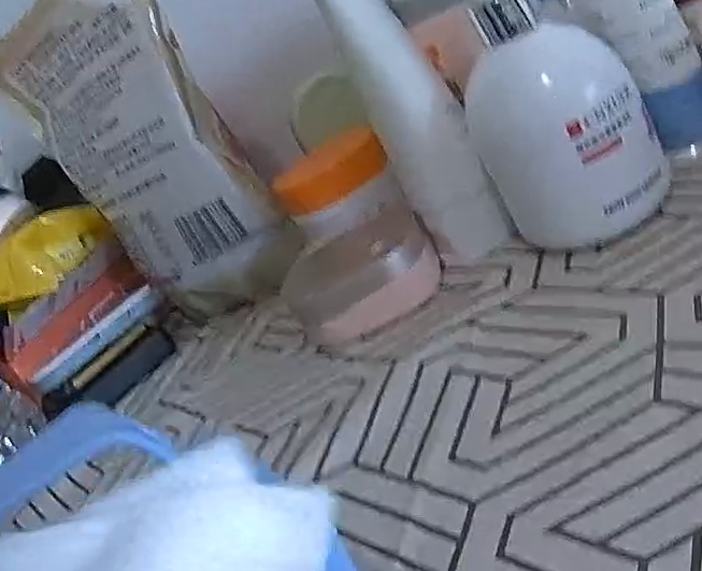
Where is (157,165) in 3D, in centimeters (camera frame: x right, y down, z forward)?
(-10.6, -6.9, 44.3)

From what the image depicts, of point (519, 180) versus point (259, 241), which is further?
point (259, 241)

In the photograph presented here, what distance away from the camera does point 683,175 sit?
0.334 metres

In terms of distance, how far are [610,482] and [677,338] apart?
63mm

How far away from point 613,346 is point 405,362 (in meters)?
0.093

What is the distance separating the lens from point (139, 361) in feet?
1.571

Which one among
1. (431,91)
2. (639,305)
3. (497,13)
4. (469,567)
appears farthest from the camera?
(431,91)

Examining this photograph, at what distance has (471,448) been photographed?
0.838ft

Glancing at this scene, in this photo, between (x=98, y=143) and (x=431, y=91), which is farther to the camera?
(x=98, y=143)

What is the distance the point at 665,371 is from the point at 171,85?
0.293m

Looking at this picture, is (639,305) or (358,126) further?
(358,126)

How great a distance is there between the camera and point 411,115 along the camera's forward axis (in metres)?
0.349

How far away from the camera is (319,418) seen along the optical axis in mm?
324

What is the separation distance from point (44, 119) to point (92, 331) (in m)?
0.149

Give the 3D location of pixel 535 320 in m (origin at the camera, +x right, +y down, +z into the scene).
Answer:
(0.071, 0.011, 0.303)

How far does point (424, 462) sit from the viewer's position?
262 millimetres

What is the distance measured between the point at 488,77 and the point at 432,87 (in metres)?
0.033

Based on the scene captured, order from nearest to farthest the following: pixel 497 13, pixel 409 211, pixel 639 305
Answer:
pixel 639 305 < pixel 497 13 < pixel 409 211

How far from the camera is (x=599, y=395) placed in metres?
0.244

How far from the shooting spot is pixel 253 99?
0.553 m

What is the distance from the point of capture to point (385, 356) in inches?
13.47

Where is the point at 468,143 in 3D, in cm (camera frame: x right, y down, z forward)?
(5.4, -6.4, 35.8)

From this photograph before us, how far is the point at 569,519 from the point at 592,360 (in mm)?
71
